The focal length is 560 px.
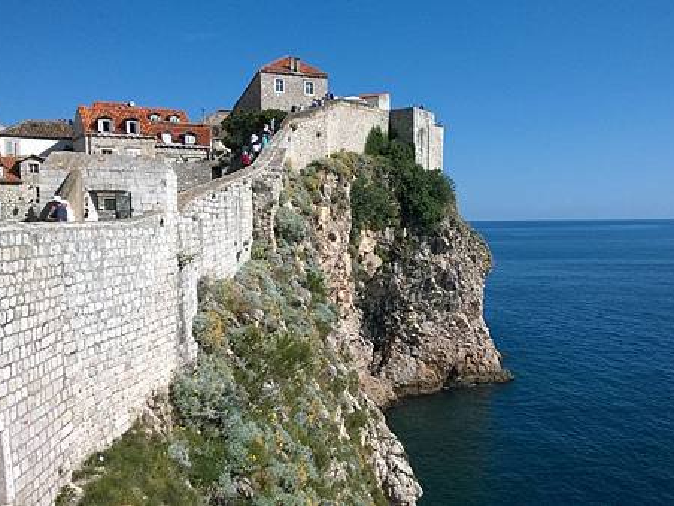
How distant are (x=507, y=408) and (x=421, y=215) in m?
14.7

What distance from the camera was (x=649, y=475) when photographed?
27.8m

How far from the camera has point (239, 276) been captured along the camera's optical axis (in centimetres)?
1872

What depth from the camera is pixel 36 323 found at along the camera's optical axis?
7.93 metres

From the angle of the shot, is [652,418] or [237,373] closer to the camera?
[237,373]

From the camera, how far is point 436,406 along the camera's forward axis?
3816cm

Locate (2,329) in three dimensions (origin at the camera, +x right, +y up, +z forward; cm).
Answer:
(-422, -96, 715)

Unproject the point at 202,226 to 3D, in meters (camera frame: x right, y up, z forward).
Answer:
(-3.67, 0.73, 15.26)

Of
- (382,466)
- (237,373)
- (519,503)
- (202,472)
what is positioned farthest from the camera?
(519,503)

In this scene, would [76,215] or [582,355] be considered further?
[582,355]

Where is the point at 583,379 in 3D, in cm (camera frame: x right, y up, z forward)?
(1822, -935, 4051)

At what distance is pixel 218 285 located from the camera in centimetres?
1619

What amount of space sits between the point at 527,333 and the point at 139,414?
4872 centimetres

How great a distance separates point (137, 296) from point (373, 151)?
31.1 meters

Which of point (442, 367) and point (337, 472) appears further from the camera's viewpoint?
point (442, 367)

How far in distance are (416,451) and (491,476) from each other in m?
4.62

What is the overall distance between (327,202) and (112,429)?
908 inches

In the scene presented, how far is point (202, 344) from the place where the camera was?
14195mm

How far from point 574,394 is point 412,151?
816 inches

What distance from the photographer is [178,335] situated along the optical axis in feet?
42.5

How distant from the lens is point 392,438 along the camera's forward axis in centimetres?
2321

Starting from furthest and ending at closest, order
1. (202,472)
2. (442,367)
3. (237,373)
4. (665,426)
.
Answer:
1. (442,367)
2. (665,426)
3. (237,373)
4. (202,472)

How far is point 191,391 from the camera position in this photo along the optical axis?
12.6 m
